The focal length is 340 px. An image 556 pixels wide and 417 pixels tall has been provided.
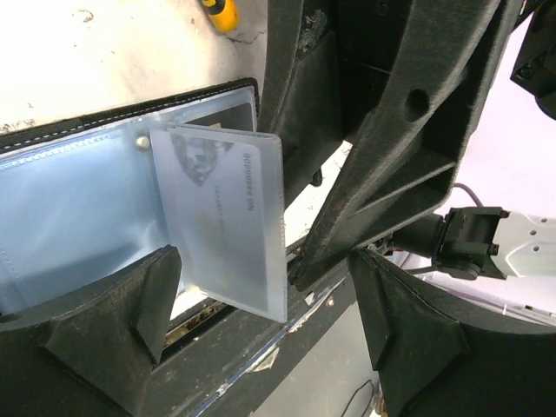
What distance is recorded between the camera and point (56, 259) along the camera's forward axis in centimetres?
13.1

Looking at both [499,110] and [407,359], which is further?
[499,110]

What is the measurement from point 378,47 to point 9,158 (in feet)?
0.444

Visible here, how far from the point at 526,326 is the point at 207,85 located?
159mm

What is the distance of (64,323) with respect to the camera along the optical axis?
2.77 inches

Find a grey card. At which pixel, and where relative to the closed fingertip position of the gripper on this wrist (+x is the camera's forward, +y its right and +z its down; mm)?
(228, 221), offset (-5, -16, -15)

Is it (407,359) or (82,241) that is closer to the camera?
(407,359)

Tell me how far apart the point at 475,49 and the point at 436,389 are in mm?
93

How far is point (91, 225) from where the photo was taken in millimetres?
141

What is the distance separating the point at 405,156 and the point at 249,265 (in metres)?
0.078

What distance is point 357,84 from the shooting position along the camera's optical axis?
0.149 m

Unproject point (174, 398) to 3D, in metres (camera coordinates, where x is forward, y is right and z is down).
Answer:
(0.215, -0.068, 0.118)

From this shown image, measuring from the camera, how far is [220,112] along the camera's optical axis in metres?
0.179

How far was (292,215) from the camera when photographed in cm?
27.1

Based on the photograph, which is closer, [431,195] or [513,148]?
[431,195]

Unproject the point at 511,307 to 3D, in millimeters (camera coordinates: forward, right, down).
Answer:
(697, 477, 197)

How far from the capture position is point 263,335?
28.8cm

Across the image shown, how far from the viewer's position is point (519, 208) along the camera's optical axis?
66.0cm
